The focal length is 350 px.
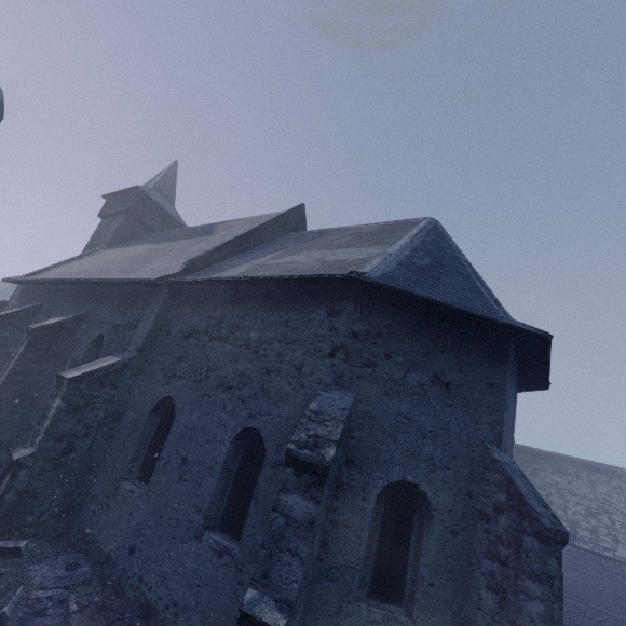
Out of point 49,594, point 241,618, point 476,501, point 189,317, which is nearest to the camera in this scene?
point 241,618

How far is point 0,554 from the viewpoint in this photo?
6.90m

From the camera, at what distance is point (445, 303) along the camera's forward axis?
6447mm

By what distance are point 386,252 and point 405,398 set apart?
139 inches

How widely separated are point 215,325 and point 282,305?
2.05 m

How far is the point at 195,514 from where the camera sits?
663cm

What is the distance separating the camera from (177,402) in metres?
8.24

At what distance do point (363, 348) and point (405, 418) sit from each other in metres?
1.48

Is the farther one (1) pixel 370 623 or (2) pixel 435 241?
(2) pixel 435 241

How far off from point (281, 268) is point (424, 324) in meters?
3.92

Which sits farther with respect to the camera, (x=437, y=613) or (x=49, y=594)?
(x=49, y=594)

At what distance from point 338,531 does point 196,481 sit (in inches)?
120

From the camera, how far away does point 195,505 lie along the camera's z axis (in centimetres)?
671

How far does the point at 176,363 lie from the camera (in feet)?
29.1

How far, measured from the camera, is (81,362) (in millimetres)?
10815

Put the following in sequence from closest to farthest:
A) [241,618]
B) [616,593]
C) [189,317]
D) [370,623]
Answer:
[241,618]
[370,623]
[189,317]
[616,593]

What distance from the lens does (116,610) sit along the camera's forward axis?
6.40 metres

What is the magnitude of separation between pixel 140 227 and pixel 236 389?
62.4 feet

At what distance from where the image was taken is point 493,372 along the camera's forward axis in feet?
22.7

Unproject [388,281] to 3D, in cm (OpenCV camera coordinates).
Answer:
(155, -67, 722)

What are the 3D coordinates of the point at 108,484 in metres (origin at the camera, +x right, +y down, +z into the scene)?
(-4.92, 4.10, 8.20)

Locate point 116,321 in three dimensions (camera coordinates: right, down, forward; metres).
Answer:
(-6.21, 0.25, 10.70)

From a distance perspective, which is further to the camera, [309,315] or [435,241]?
[435,241]
